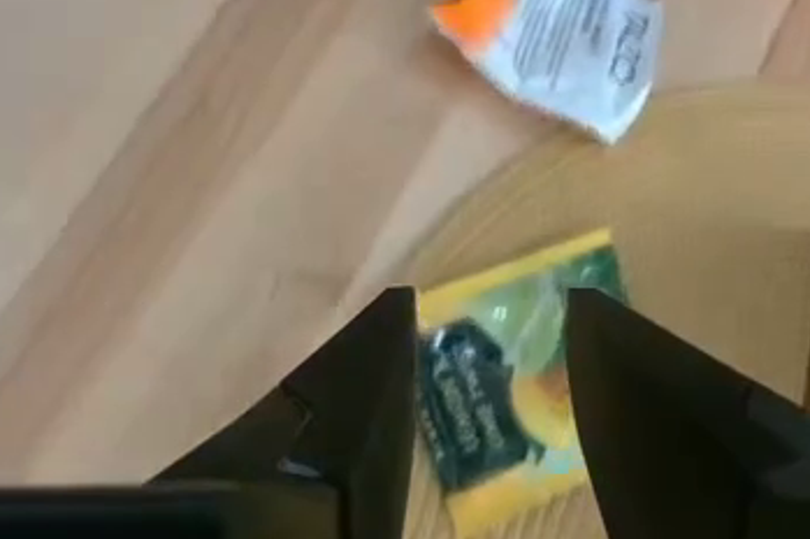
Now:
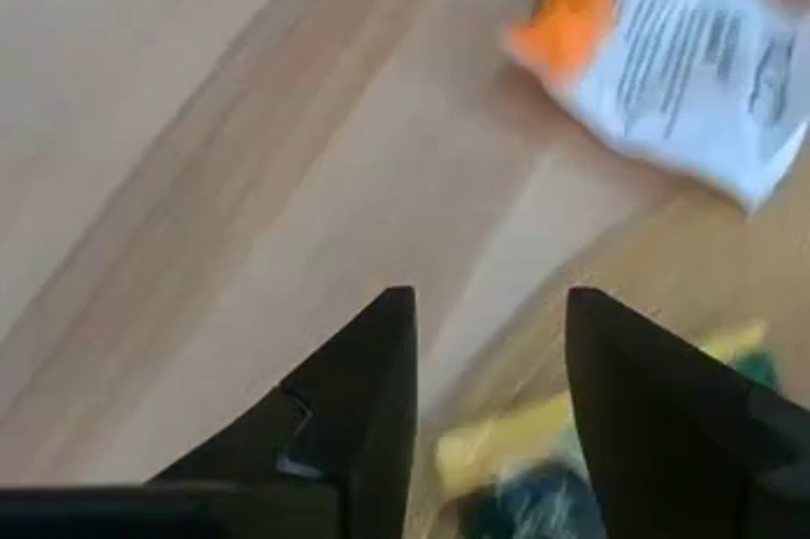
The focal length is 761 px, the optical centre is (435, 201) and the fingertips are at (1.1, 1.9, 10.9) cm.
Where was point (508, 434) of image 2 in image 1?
[431, 301]
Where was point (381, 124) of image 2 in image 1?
[335, 80]
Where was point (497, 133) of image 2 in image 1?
[423, 89]
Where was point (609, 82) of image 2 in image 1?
[509, 49]
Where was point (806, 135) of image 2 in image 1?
[650, 91]
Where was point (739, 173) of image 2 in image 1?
[600, 120]
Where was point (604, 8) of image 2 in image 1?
out of view
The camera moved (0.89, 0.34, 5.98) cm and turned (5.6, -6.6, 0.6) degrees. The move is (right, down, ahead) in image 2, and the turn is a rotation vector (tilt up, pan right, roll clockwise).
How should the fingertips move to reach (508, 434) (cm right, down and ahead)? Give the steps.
Same point in image 1: (431, 301)
Lens distortion: small
Corrected for the turn = (431, 301) rotated by (-5.6, 6.6, -0.6) degrees = (521, 378)
Shift in y = 378 - 434 = -56 px
Pixels from centre = 378 - 201 = 177 px
Depth = (focal length * move down - pixels from centre * move ahead) / shift = (761 * 0.34 - 177 * 5.98) / (-56) = (258.74 - 1058.46) / (-56) = -799.72 / (-56) = 14.3 cm
Right of the camera = (x - centre x) * depth / focal length = (508 - 435) * 14.3 / 761 = 1.4 cm
Down from the camera = (y - centre y) * depth / focal length = (434 - 201) * 14.3 / 761 = 4.4 cm
From the fingertips = (right, down, depth) - fingertips = (1.4, 4.4, 14.3) - (1.1, 1.9, 10.9) = (0.3, 2.5, 3.4) cm
Between the fingers? no
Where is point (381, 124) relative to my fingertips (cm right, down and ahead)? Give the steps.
Same point in image 1: (335, 80)
Lens distortion: small
Corrected for the turn = (335, 80) rotated by (-5.6, 6.6, -0.6) degrees = (423, 157)
Shift in x = 423 - 381 = 42 px
Pixels from centre = 423 - 435 = -12 px
Depth = (focal length * move right - pixels from centre * move ahead) / shift = (761 * 0.89 - (-12) * 5.98) / 42 = (677.29 - (-71.76)) / 42 = 749.05 / 42 = 17.8 cm
Right of the camera = (x - centre x) * depth / focal length = (381 - 435) * 17.8 / 761 = -1.3 cm
Down from the camera = (y - centre y) * depth / focal length = (124 - 201) * 17.8 / 761 = -1.8 cm
From the fingertips = (right, down, depth) - fingertips = (-1.3, -1.8, 17.8) - (1.1, 1.9, 10.9) = (-2.4, -3.7, 6.9) cm
Between the fingers? no
